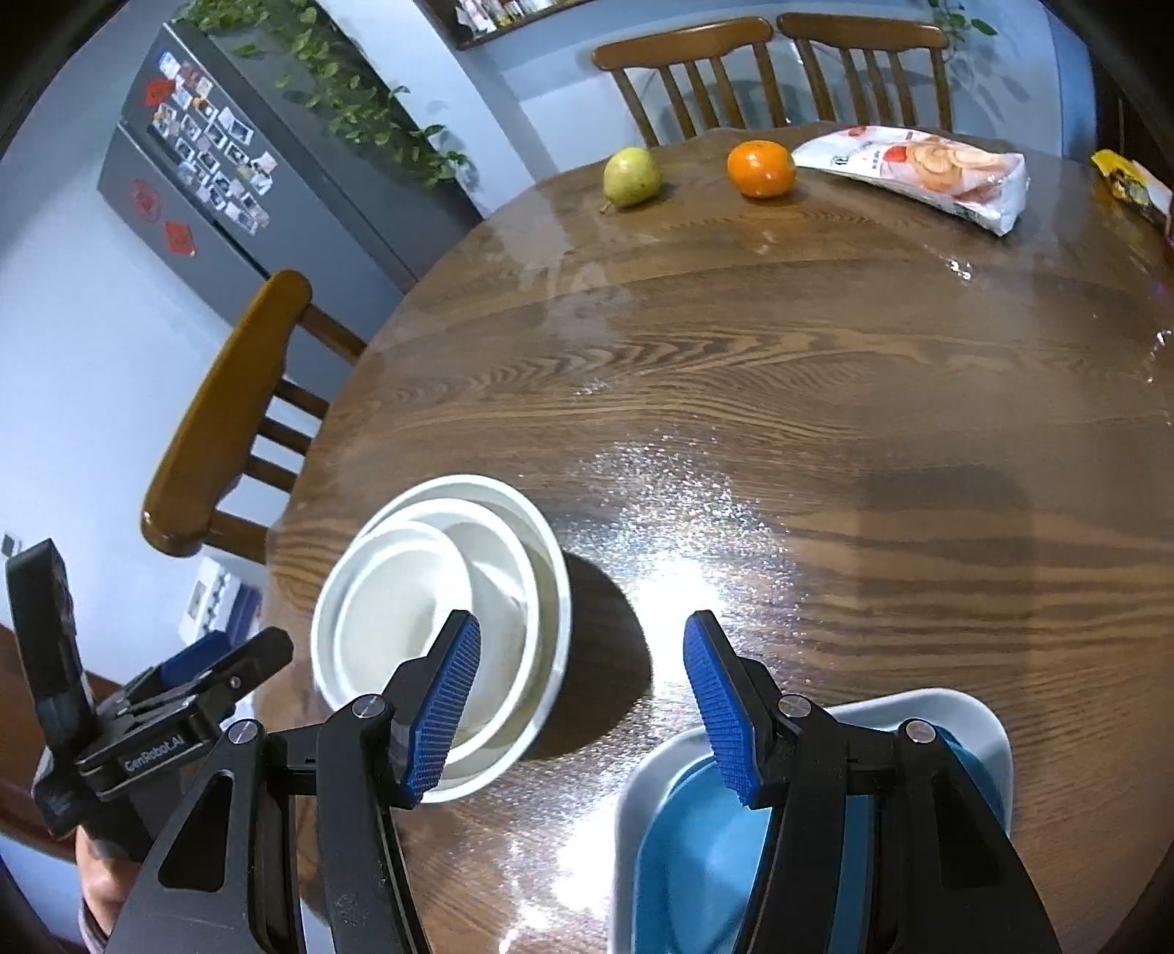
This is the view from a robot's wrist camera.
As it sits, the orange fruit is 5 cm tall.
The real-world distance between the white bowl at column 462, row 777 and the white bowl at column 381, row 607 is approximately 9 cm.
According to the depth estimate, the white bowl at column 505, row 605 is 16 cm from the camera.
